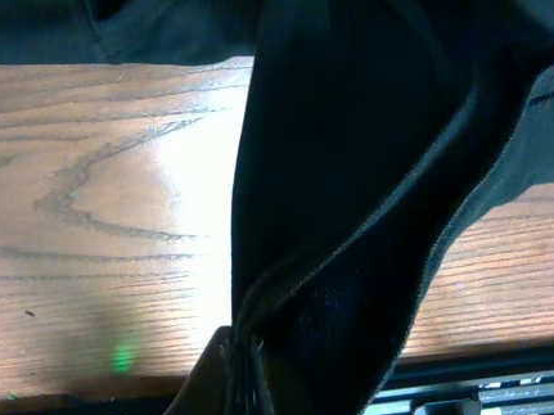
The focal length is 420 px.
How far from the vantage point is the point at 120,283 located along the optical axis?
26.0cm

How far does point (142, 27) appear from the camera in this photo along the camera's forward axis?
0.181 metres

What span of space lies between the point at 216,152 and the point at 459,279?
172 millimetres

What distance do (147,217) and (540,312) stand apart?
261 mm

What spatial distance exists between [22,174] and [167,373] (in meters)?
0.173

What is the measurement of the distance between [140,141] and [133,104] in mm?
20

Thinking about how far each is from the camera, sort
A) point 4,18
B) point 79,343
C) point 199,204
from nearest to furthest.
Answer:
point 4,18
point 199,204
point 79,343

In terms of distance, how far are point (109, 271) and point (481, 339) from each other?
25.4cm

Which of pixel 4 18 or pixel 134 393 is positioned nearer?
pixel 4 18

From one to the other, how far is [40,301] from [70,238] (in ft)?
0.191

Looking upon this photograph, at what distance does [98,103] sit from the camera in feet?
0.668

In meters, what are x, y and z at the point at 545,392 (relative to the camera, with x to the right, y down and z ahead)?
(0.183, 0.126, 0.299)

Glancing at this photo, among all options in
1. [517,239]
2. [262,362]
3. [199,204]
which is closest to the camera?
[262,362]

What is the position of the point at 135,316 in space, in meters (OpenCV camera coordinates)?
(-0.095, 0.073, 0.274)

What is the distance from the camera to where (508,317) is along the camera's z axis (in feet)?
0.950

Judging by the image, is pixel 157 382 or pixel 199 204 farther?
pixel 157 382

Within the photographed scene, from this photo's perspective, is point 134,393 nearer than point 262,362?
No

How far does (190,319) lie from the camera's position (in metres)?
0.278

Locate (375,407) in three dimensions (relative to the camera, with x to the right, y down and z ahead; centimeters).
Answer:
(6.9, 14.1, 30.0)

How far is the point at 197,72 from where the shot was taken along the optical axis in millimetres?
199

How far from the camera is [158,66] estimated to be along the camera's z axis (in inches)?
7.75

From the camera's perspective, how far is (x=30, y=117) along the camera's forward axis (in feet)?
0.672

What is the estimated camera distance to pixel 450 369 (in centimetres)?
30.1
